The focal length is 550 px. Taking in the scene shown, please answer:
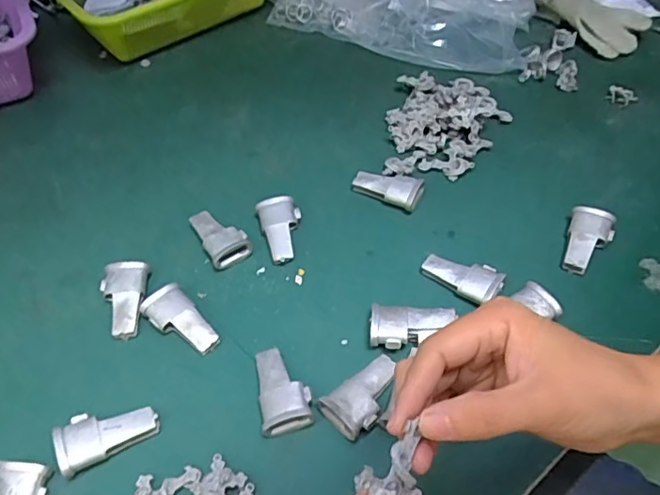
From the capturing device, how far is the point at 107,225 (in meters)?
0.500

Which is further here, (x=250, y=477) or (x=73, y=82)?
(x=73, y=82)

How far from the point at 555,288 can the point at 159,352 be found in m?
0.317

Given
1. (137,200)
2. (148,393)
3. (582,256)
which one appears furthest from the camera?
(137,200)

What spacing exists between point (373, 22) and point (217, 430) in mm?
534

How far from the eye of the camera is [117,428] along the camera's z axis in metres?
0.370

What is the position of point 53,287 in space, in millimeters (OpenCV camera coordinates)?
(-230, 34, 457)

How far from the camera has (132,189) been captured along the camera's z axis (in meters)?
0.533

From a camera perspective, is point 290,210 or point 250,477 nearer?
point 250,477

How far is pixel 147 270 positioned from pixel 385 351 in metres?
0.207

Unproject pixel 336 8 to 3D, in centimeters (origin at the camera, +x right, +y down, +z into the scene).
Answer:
(0.8, -30.7, 70.6)

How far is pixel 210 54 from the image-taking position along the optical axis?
2.212ft

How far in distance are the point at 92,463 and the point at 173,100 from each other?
40.3 centimetres

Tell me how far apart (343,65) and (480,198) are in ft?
0.841

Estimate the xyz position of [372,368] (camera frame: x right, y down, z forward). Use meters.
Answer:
(0.031, 0.088, 0.400)

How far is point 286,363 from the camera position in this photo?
1.347 ft

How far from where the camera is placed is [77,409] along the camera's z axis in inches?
15.43

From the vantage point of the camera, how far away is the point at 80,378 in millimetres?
407

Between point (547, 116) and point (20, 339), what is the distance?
1.790 feet

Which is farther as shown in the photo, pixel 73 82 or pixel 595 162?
pixel 73 82

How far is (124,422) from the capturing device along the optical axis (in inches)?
14.69

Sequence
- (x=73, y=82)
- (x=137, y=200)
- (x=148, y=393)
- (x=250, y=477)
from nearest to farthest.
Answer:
1. (x=250, y=477)
2. (x=148, y=393)
3. (x=137, y=200)
4. (x=73, y=82)

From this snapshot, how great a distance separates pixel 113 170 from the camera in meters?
0.552
